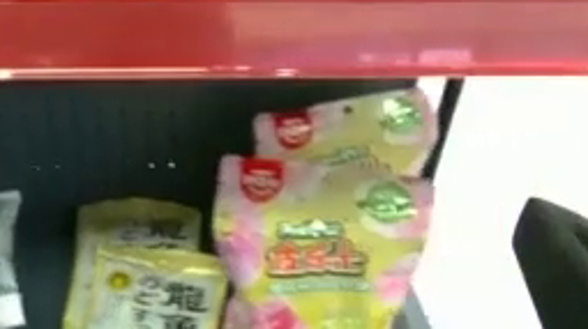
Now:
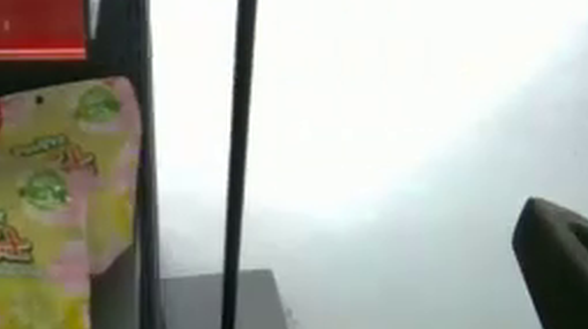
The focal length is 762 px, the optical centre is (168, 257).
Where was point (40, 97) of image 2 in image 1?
[348, 107]
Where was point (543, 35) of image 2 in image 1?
out of view
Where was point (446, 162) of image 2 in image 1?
[557, 167]
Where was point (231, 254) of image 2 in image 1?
hidden
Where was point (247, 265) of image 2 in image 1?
hidden
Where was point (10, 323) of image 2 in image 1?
out of view
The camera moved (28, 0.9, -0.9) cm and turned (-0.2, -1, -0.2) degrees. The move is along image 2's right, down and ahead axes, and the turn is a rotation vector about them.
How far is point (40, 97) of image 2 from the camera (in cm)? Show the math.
Match in image 1: (348, 107)
Lens distortion: small
Without the rotation = (348, 107) rotated by (0.2, 1, 0.2) degrees = (363, 104)
Parallax in x = 363 - 40 = 323 px
Pixels from centre = 363 - 168 = 195 px
Depth = (focal length * move right - pixels from centre * move ahead) / parallax = (762 * 28 - 195 * (-0.9)) / 323 = (21336 - (-175.5)) / 323 = 21511.5 / 323 = 66.6 cm
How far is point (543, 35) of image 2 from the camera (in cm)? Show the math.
Match in image 1: out of view, so can't triangulate
Depth by eye ~ 199.9 cm
